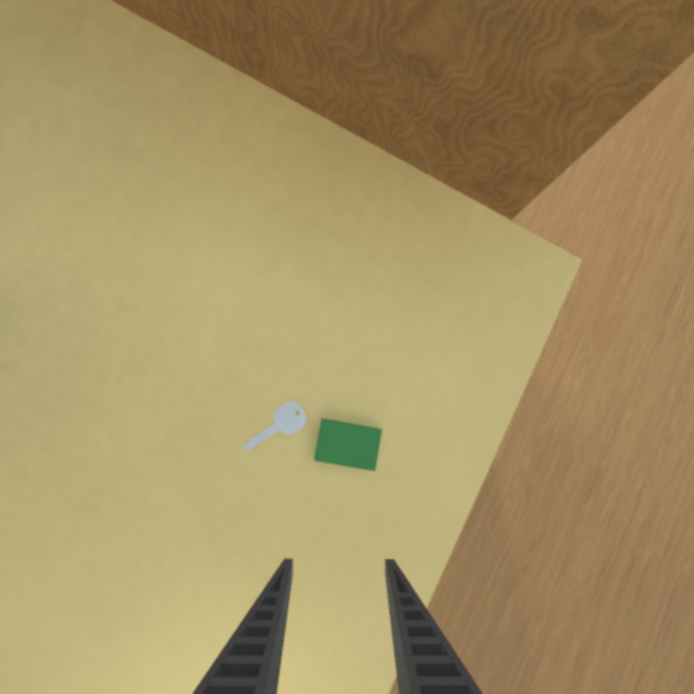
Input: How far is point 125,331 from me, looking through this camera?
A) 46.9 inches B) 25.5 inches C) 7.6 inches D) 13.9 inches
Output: D)
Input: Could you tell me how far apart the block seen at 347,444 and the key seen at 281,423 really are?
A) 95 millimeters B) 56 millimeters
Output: B)
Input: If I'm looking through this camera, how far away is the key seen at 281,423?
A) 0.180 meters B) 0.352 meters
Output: B)
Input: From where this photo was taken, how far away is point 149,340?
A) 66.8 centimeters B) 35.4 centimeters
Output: B)
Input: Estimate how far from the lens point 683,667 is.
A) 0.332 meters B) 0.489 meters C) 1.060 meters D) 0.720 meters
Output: C)
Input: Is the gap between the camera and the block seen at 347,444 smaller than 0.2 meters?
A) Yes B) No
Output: B)
